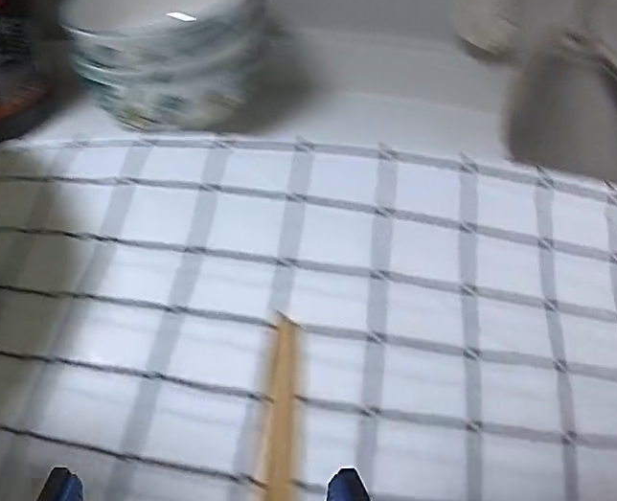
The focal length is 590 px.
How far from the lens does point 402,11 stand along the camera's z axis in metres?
0.398

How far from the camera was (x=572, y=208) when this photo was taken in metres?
0.322

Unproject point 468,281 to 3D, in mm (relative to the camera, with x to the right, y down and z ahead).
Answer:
(83, 14, 298)

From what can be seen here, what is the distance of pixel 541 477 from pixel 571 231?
0.491 ft

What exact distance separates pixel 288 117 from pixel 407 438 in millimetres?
244

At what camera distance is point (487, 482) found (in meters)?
0.221

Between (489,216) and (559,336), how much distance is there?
77 mm

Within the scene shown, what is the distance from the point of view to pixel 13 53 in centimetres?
33.8

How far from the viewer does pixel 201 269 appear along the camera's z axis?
0.289m

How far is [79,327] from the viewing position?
25.9 cm

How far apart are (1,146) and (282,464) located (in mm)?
291

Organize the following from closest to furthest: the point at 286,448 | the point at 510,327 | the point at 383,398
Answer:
the point at 286,448, the point at 383,398, the point at 510,327

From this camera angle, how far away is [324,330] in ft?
0.882

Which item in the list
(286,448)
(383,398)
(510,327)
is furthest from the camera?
(510,327)

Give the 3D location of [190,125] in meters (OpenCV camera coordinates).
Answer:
(-0.068, -0.076, 0.343)

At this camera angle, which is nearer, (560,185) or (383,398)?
(383,398)

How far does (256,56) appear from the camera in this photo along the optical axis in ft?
1.140

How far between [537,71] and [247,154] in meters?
0.183

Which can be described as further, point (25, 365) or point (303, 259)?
point (303, 259)

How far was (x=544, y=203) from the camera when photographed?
0.323 m

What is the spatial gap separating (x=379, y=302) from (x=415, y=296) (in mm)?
19

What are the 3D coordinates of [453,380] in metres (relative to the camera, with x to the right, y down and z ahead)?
(0.066, 0.056, 0.255)

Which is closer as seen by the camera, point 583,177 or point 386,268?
point 386,268
